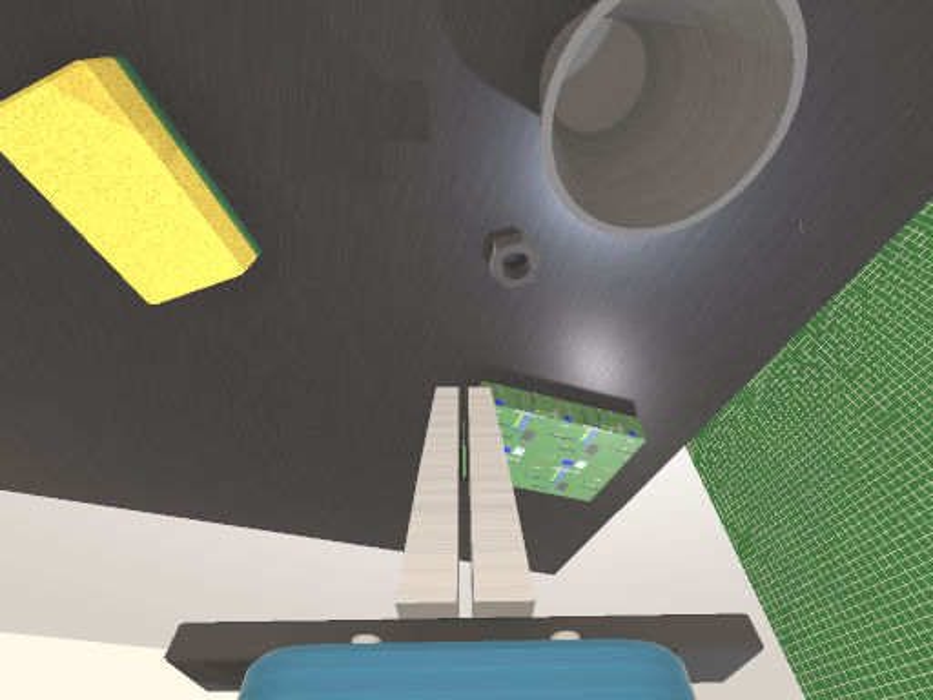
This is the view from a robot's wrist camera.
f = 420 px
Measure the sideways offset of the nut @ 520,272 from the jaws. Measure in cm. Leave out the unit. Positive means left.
-3
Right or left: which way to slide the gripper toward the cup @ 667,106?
right
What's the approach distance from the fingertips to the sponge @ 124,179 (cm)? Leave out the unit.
11
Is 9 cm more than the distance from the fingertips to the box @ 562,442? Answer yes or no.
no
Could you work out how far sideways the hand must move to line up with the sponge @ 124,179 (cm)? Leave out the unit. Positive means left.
16
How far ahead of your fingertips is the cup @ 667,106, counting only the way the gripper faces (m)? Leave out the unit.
0.09
